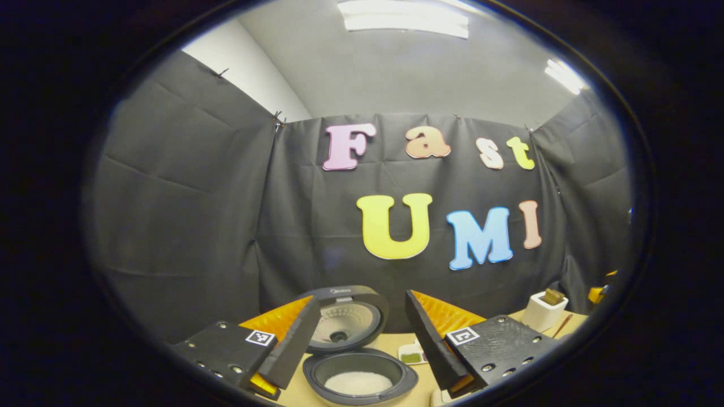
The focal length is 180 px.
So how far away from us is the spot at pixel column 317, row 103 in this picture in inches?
92.0 inches
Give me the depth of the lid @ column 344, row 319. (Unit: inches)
14.5 inches
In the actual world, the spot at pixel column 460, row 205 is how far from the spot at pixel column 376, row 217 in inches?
15.8 inches
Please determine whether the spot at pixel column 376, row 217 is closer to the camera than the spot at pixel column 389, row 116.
yep
